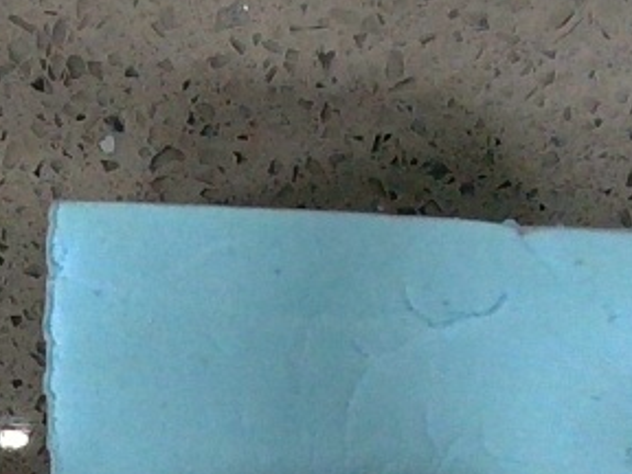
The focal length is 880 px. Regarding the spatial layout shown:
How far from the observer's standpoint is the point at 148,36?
121 millimetres

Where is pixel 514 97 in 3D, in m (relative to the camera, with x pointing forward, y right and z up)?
(0.127, 0.028, 0.019)

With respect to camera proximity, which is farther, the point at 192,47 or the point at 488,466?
the point at 192,47

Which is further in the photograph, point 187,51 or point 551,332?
point 187,51

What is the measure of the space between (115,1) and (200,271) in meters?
0.069

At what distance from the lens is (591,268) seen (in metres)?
0.067

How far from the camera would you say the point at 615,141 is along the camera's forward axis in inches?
5.07

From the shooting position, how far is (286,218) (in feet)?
0.215

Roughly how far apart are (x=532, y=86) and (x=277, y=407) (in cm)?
7.9

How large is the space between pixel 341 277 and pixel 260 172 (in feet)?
0.195

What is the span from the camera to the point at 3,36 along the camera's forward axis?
0.392 ft

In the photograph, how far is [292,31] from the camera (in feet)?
0.406

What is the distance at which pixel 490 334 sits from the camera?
6.6cm

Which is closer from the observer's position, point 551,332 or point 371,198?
point 551,332

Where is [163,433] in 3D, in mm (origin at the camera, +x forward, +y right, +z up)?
(63, -11, -15)

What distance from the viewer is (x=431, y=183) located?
4.93 inches

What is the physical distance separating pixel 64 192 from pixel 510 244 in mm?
72

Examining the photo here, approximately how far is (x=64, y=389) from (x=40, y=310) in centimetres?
6.0

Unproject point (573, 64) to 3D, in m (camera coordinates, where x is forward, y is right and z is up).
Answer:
(0.128, 0.036, 0.024)

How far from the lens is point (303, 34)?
124mm

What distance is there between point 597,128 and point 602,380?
0.228 feet
